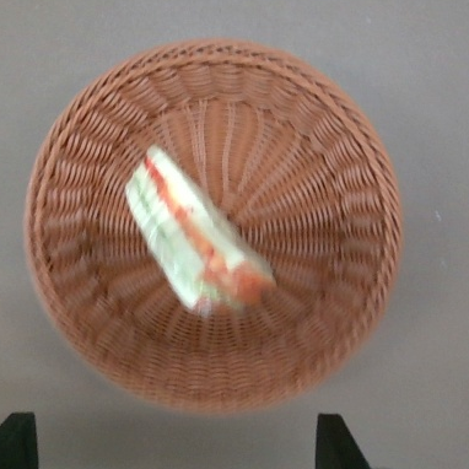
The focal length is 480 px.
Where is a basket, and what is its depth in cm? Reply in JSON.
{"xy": [263, 131], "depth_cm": 38.9}
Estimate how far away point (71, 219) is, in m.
0.397
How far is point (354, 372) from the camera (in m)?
0.452
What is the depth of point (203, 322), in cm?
42.7
